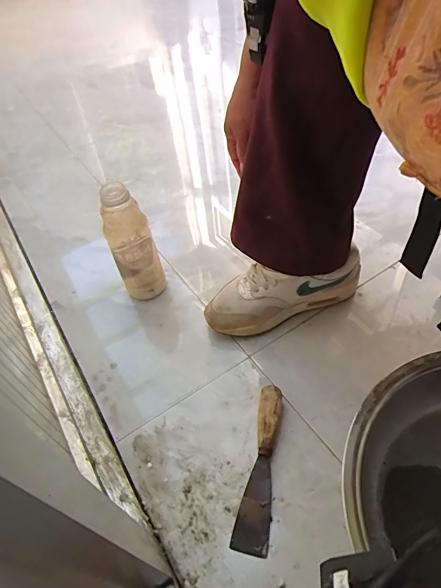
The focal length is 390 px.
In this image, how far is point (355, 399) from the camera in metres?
0.494

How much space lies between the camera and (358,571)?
27.1 centimetres

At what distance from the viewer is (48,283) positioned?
0.683 m

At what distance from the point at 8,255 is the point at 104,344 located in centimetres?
30.0

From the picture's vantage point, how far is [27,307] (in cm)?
62.6

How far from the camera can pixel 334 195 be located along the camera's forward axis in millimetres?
444

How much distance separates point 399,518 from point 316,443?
0.110 metres

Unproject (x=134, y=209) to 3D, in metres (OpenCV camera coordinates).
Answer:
(-0.118, -0.117, 0.531)

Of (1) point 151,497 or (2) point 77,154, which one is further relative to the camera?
(2) point 77,154

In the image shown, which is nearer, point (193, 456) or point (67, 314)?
point (193, 456)

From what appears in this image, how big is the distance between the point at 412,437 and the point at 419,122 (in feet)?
1.162

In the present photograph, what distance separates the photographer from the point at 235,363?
547 mm

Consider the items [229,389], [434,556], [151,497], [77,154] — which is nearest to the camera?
[434,556]

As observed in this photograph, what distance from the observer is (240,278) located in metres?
0.576

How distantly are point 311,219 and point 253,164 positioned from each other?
0.322 ft

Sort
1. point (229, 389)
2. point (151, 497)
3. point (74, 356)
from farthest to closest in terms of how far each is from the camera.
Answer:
point (74, 356), point (229, 389), point (151, 497)

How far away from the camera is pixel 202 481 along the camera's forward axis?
1.464ft

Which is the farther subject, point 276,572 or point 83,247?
point 83,247

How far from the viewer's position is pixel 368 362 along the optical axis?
1.737ft

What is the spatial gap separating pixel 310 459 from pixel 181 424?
163mm

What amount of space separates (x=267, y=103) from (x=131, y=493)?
0.450m

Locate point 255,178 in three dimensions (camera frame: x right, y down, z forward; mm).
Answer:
(44, -144, 481)

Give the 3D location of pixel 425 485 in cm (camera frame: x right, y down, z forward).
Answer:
(21.4, 20.0, 40.3)
